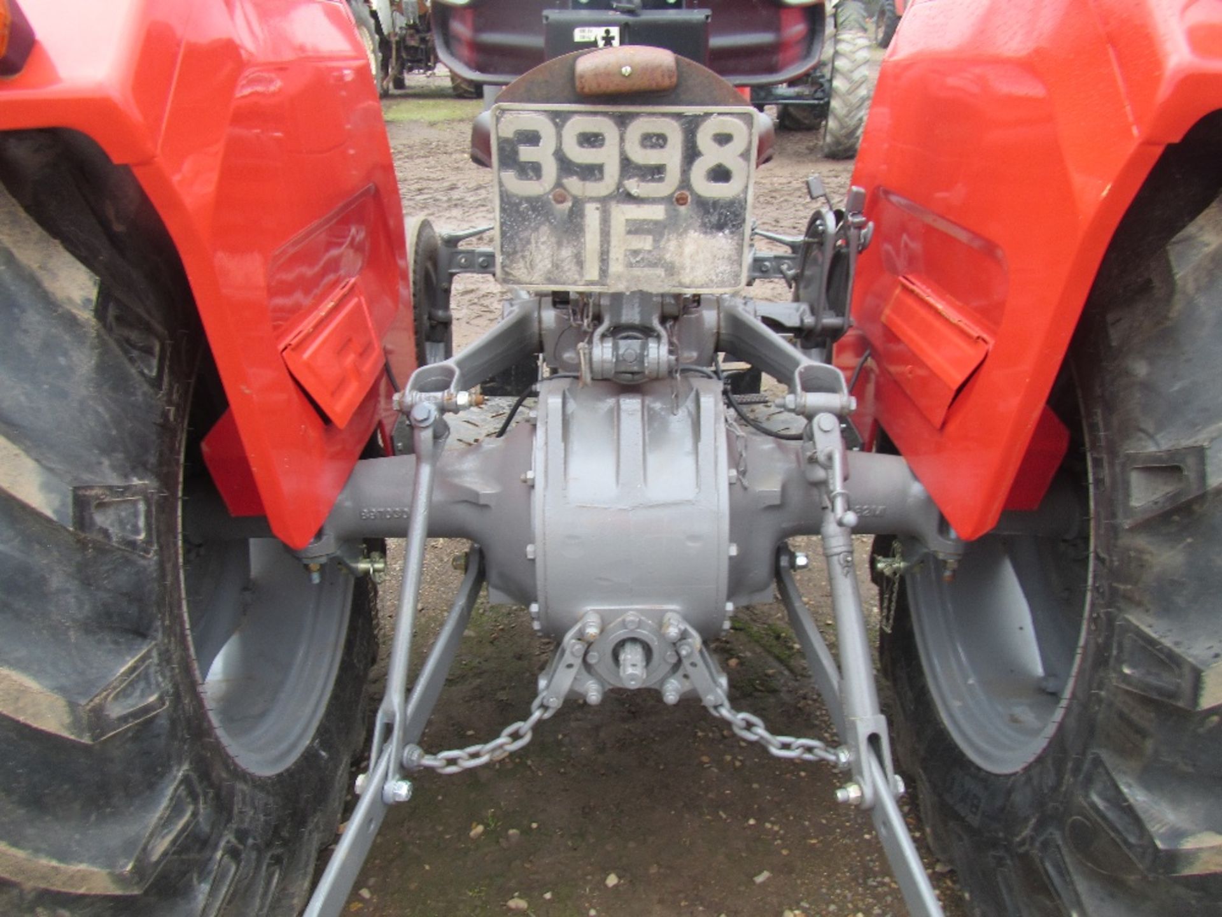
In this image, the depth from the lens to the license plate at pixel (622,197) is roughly 148cm.
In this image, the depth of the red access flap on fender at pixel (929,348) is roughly 159cm.
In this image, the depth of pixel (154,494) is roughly 127cm.
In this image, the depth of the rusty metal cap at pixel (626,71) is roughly 139cm.
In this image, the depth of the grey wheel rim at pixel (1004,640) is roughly 177cm.
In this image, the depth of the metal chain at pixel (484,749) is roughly 149cm.
